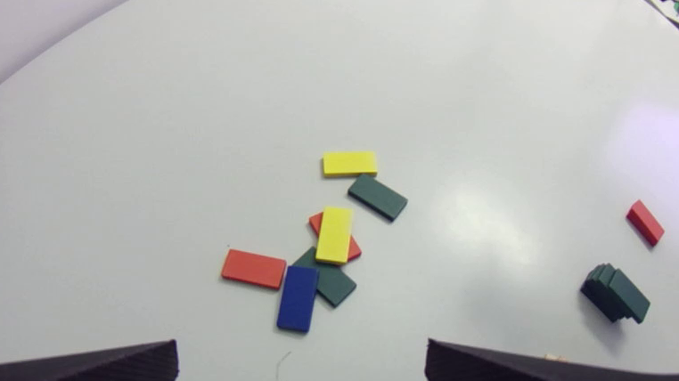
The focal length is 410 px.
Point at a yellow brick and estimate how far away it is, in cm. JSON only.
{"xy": [346, 163], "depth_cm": 31.4}
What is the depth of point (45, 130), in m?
0.375
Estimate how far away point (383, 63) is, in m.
0.381
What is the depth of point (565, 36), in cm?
41.4
